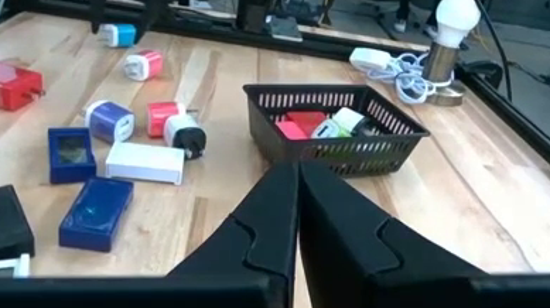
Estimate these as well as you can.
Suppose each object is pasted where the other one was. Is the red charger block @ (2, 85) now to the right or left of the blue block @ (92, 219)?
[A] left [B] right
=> B
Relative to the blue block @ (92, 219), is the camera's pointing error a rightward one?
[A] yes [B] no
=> A
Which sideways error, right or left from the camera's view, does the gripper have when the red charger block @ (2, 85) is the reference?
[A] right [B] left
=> A
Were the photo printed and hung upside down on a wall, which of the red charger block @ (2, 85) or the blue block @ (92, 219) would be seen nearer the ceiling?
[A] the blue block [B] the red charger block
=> A
